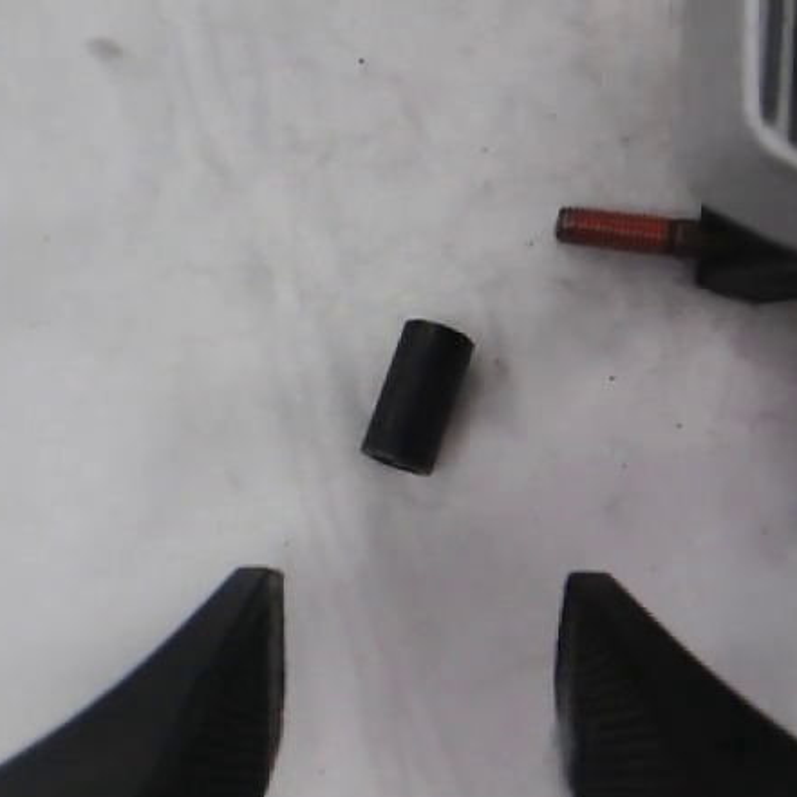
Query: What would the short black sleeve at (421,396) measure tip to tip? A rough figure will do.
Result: 34mm
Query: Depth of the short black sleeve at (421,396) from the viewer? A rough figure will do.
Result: 203mm
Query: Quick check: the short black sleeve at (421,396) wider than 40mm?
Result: No
